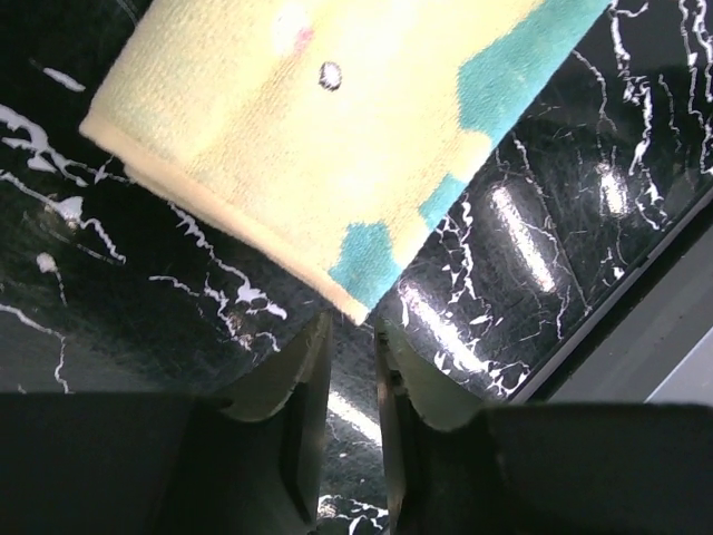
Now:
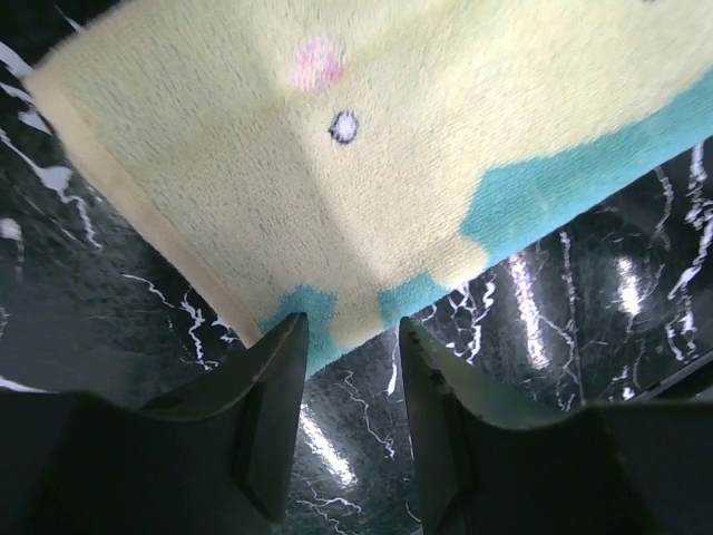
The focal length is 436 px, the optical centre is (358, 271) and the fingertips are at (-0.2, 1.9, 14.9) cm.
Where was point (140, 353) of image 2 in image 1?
[184, 343]
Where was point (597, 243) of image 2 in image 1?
[550, 141]
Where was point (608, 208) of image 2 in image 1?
[551, 107]
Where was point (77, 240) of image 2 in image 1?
[102, 257]
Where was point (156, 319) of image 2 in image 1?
[187, 310]
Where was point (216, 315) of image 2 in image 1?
[237, 293]
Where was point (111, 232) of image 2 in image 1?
[129, 242]
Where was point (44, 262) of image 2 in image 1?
[81, 284]
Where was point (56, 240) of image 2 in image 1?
[85, 262]
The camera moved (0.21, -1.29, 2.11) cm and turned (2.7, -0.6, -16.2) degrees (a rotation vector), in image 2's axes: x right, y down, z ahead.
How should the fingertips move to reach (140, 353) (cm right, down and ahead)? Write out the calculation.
Match in image 1: (184, 343)
Lens distortion: small
With the camera's turn undone = (184, 343) rotated by (-2.7, 0.6, 16.2) degrees = (172, 313)
Disparity in y = 313 - 353 = -40 px
Pixels from centre = 313 - 271 = 42 px
Depth = (focal length * move down - pixels from centre * move ahead) / disparity = (436 * (-1.29) - 42 * 2.11) / (-40) = (-562.44 - 88.62) / (-40) = -651.06 / (-40) = 16.3 cm
Right of the camera = (x - centre x) * depth / focal length = (140 - 358) * 16.3 / 436 = -8.2 cm
Down from the camera = (y - centre y) * depth / focal length = (353 - 271) * 16.3 / 436 = 3.1 cm
From the fingertips = (right, down, depth) - fingertips = (-8.2, 3.1, 16.3) - (-0.2, 1.9, 14.9) = (-8.0, 1.2, 1.4) cm
Between the fingers? no
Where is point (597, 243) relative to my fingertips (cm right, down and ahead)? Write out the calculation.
Match in image 1: (550, 141)
Lens distortion: small
With the camera's turn undone = (550, 141) rotated by (-2.7, 0.6, 16.2) degrees = (579, 221)
Disparity in y = 221 - 243 = -22 px
Pixels from centre = 221 - 271 = -50 px
Depth = (focal length * move down - pixels from centre * move ahead) / disparity = (436 * (-1.29) - (-50) * 2.11) / (-22) = (-562.44 - (-105.5)) / (-22) = -456.94 / (-22) = 20.8 cm
Right of the camera ~ 11.6 cm
Down from the camera ~ -1.3 cm
From the fingertips = (right, down, depth) - fingertips = (11.6, -1.3, 20.8) - (-0.2, 1.9, 14.9) = (11.8, -3.2, 5.9) cm
Between the fingers? no
